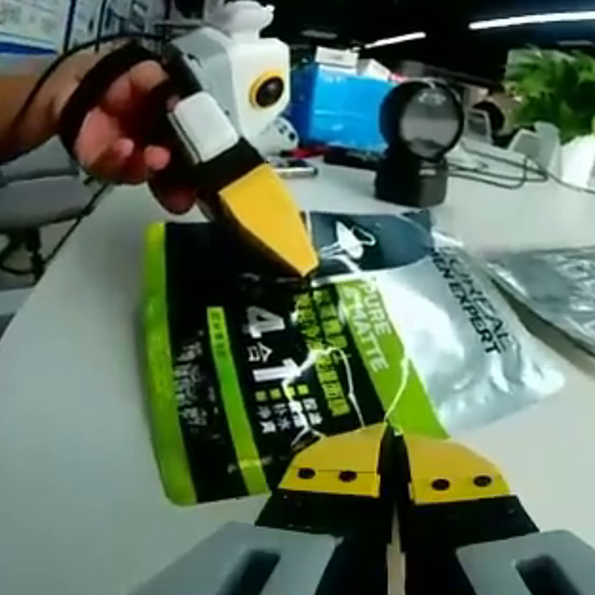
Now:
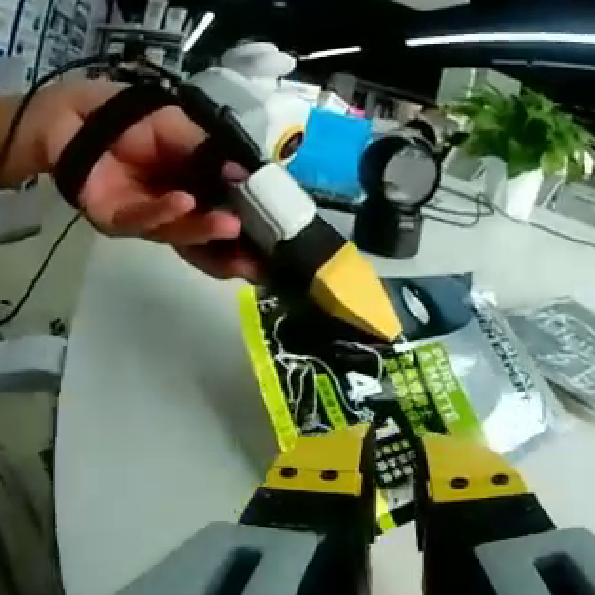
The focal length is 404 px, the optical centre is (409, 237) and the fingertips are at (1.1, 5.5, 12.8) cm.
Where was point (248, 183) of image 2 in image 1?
[175, 111]
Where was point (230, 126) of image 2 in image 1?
[183, 67]
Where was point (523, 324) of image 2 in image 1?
[537, 267]
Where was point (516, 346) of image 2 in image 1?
[484, 289]
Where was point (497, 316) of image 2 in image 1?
[462, 256]
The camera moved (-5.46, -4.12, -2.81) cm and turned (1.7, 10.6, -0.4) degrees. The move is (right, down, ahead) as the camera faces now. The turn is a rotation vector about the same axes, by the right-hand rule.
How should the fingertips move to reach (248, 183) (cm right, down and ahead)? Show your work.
In image 1: (175, 111)
Lens distortion: too large to triangulate
Estimated depth ≈ 16.4 cm
Right of the camera ≈ -7.0 cm
Down from the camera ≈ -2.3 cm
From the fingertips = (right, down, depth) - fingertips = (-7.0, -2.3, 16.4) - (1.1, 5.5, 12.8) = (-8.1, -7.8, 3.6) cm
Is that point where the fingertips would close? no
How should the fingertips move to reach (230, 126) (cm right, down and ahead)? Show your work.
In image 1: (183, 67)
Lens distortion: too large to triangulate
Estimated depth ≈ 17.7 cm
Right of the camera ≈ -8.7 cm
Down from the camera ≈ -5.4 cm
From the fingertips = (right, down, depth) - fingertips = (-8.7, -5.4, 17.7) - (1.1, 5.5, 12.8) = (-9.8, -10.9, 4.9) cm
Is that point where the fingertips would close? no
